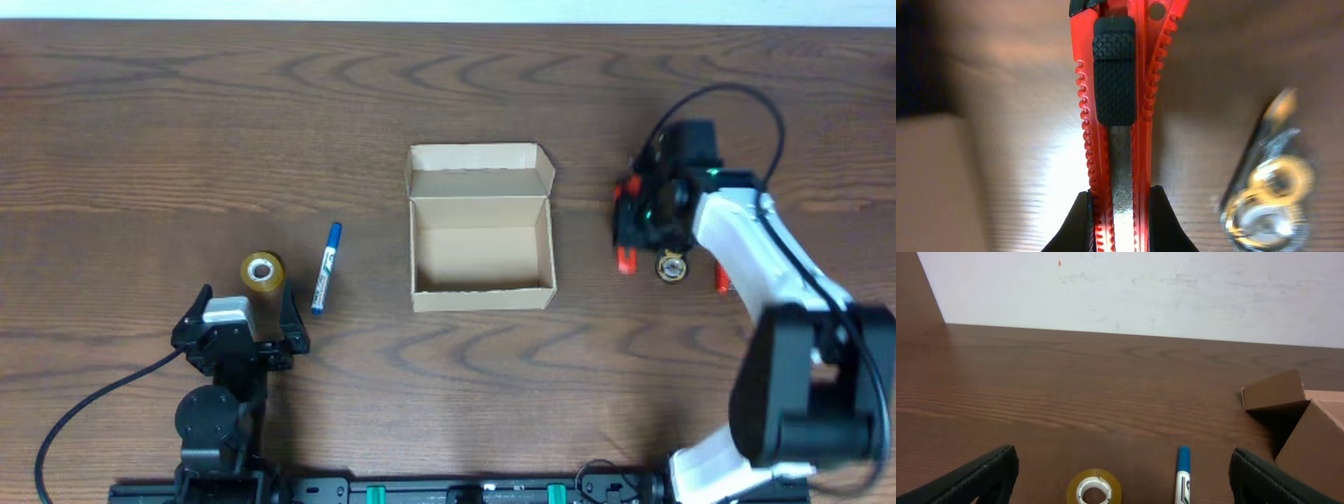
Q1. Which sits closer to the camera, the box cutter near column 1114, row 105 or the point at column 1052, row 39, in this frame?
A1. box cutter near column 1114, row 105

Q2. Depth check: which is nearer the camera, the point at column 1000, row 218 or the point at column 1270, row 86?
A2. point at column 1270, row 86

Q3. Judging by depth only, is the point at column 1176, row 32 nearer to the viewer than the point at column 1048, row 204?
A3. Yes

